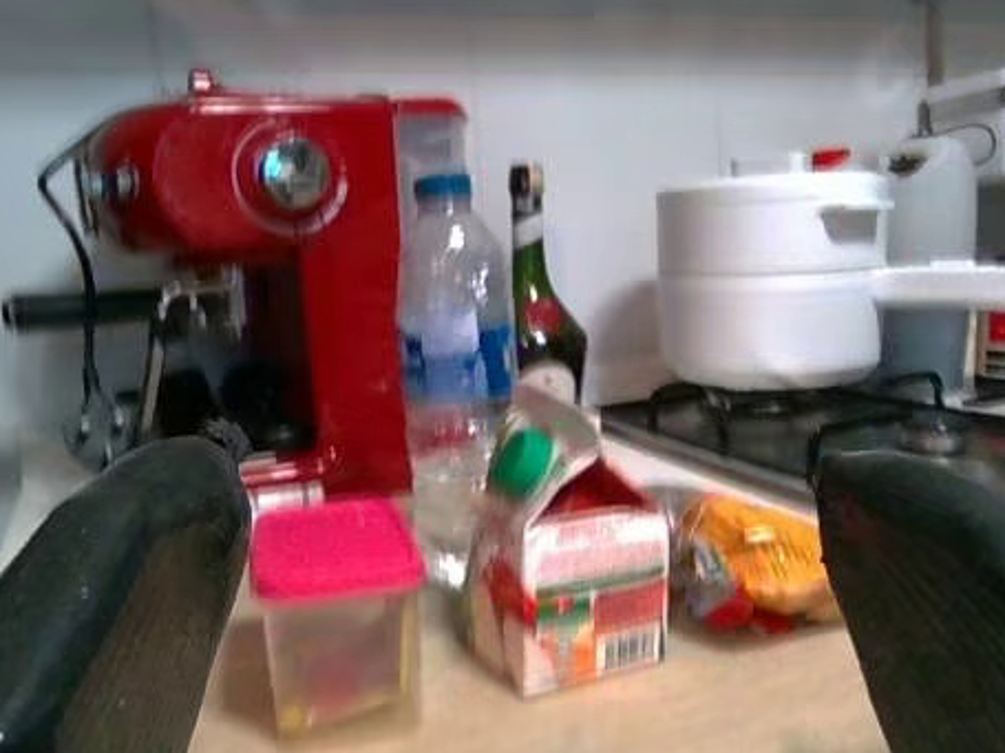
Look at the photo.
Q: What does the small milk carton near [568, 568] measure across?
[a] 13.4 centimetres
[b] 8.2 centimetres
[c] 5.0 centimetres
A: b
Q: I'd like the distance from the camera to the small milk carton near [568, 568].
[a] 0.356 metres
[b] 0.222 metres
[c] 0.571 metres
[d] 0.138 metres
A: a
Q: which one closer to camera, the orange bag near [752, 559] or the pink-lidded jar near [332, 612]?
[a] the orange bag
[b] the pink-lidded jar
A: b
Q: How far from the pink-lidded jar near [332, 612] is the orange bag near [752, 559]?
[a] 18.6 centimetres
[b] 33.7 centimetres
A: a
